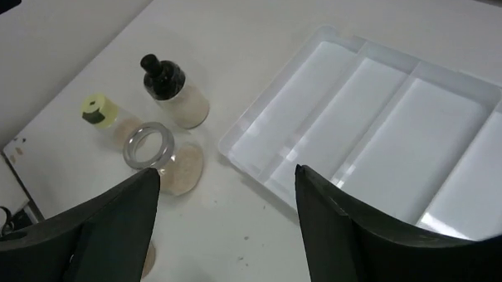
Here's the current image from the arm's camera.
The left-right offset of the white tray at <401, 128> with respect to the end effector is 22 centimeters to the right.
For the fingertips to be even with the white tray at <401, 128>, the arm must advance 20 centimeters.
